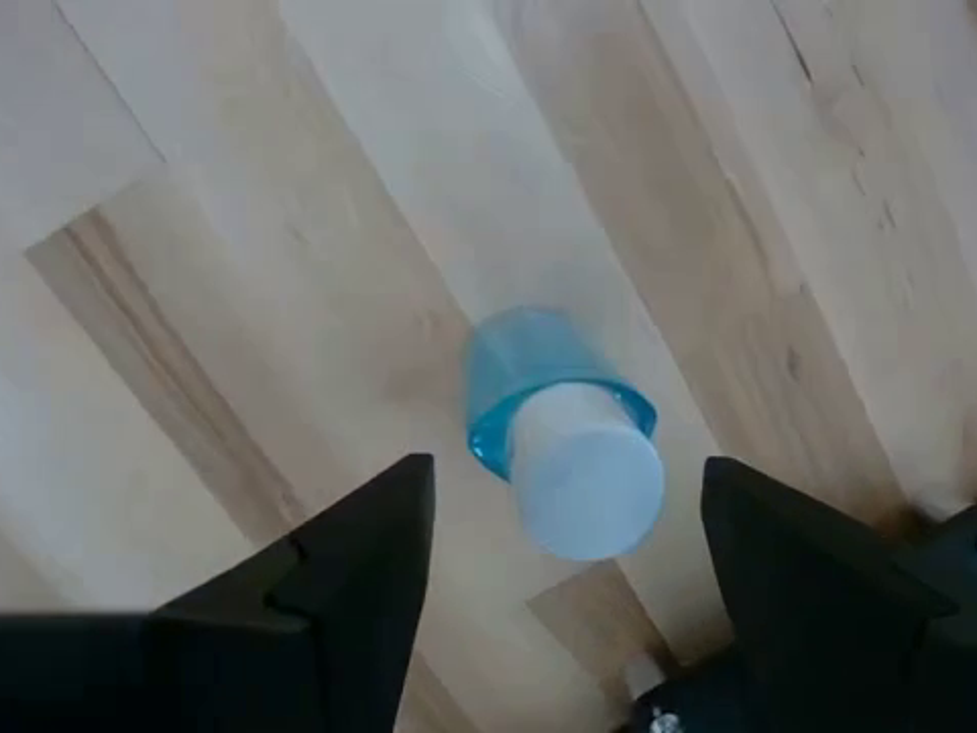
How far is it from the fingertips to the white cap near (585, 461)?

About 1.0 cm from the white cap near (585, 461).

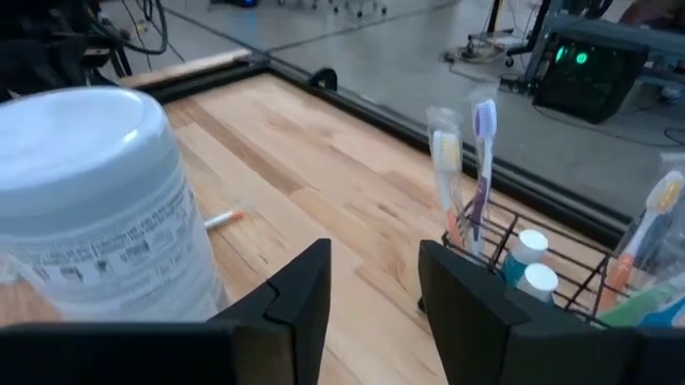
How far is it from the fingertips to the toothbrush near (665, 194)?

About 25.5 cm from the toothbrush near (665, 194).

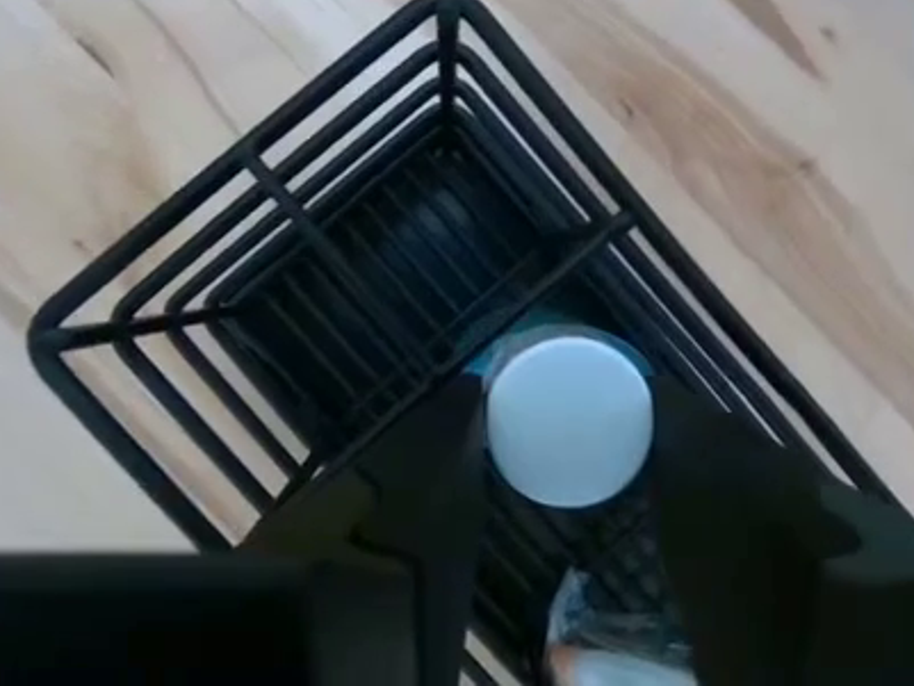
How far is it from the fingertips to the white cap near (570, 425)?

About 1.3 cm from the white cap near (570, 425).

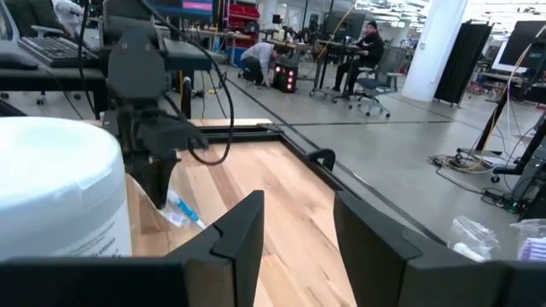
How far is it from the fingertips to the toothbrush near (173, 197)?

About 40.4 cm from the toothbrush near (173, 197).

